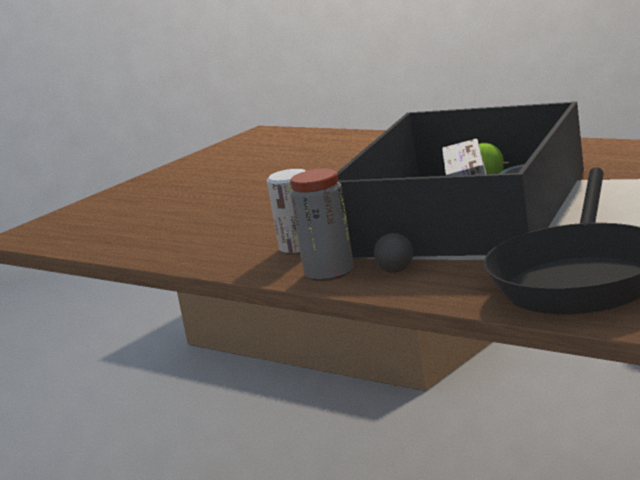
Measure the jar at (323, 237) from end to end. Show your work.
Real span ≈ 15.9 cm
Opposite edges: (312, 170), (330, 279)
Span in pixels = √((330 − 312)² + (279 − 170)²) = 110 px
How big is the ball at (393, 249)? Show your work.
Real span ≈ 5.6 cm
Opposite edges: (393, 233), (393, 272)
Span in pixels = 272 − 233 = 39 px
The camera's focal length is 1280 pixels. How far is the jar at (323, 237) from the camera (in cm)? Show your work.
Distance = focal length × real span / span in pixels = 1280 × 15.9 / 110 = 185.0 cm
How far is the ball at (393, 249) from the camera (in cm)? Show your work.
Distance = focal length × real span / span in pixels = 1280 × 5.6 / 39 = 183.8 cm
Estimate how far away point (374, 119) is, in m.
4.554
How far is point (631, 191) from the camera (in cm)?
201.9
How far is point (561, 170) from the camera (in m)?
2.010
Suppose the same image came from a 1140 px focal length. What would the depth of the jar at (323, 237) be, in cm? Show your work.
Distance = focal length × real span / span in pixels = 1140 × 15.9 / 110 = 164.8 cm
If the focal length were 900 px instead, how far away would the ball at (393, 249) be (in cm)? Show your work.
Distance = focal length × real span / span in pixels = 900 × 5.6 / 39 = 129.2 cm
